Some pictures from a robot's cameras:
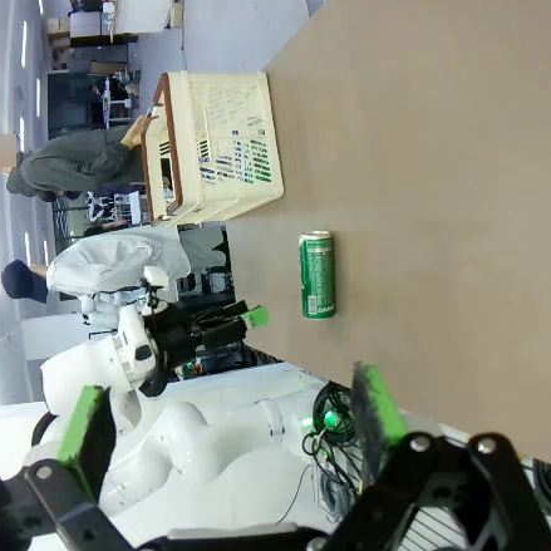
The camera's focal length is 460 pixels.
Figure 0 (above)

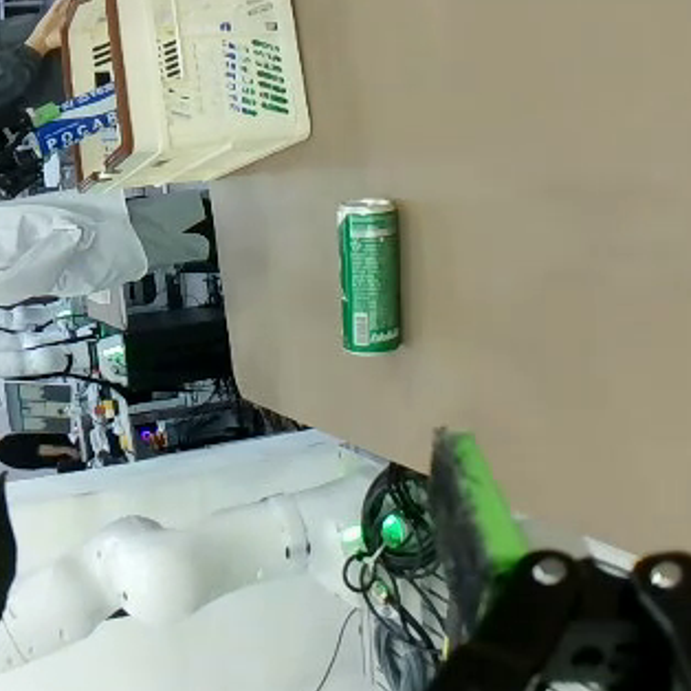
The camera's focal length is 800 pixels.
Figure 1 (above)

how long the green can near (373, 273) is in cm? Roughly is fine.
13 centimetres
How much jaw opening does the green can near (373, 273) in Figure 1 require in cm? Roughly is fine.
5 centimetres
